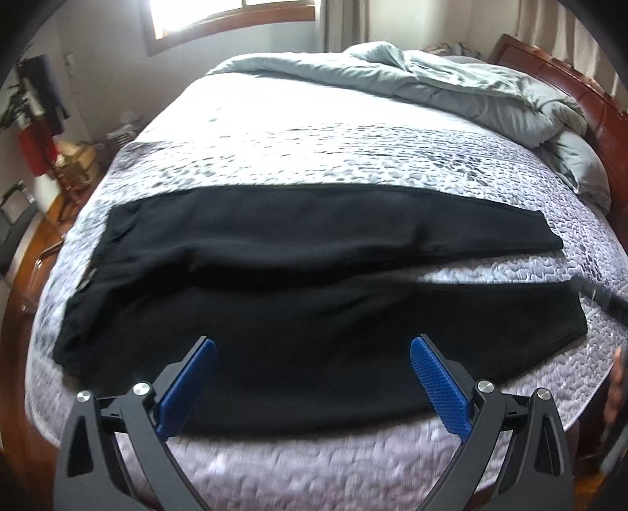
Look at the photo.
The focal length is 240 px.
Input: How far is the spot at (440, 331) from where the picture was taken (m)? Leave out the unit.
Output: 0.24
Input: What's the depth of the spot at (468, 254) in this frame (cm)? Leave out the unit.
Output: 30
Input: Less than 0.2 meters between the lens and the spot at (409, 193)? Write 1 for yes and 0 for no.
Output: 0
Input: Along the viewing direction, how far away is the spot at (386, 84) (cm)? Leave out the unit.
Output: 71
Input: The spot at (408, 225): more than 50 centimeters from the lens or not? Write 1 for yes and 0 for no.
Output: 0
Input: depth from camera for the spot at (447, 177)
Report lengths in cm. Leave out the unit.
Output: 41
